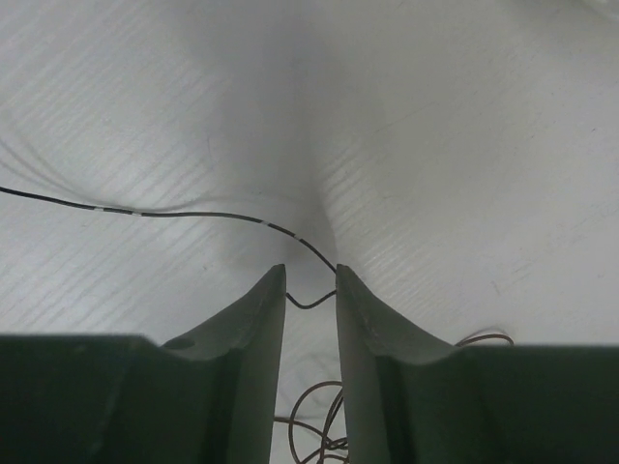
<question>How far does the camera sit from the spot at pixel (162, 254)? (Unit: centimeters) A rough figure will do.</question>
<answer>15 centimeters</answer>
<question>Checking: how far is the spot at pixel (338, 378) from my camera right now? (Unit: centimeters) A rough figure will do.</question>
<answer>19 centimeters</answer>
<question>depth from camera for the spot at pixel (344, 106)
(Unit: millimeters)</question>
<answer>135 millimeters</answer>
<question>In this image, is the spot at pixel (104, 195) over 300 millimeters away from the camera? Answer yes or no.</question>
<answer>no</answer>
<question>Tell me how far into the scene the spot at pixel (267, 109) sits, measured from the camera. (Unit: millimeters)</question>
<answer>132 millimeters</answer>
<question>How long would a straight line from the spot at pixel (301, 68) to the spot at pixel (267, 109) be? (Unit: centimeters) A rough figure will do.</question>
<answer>2 centimeters</answer>
